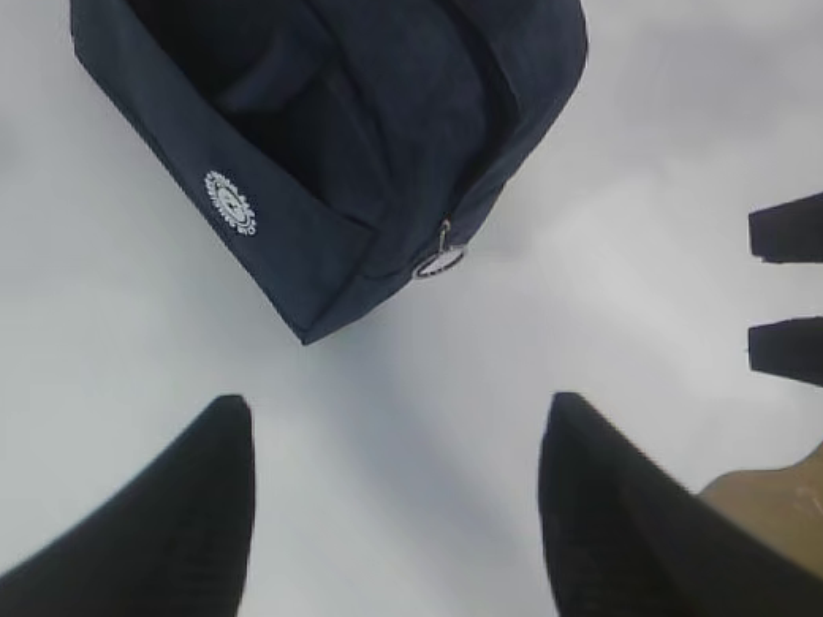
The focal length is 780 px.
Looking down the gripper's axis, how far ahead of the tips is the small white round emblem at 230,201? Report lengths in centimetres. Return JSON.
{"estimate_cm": 20.7}
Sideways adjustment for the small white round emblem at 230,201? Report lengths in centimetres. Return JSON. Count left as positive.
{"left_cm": 6.8}
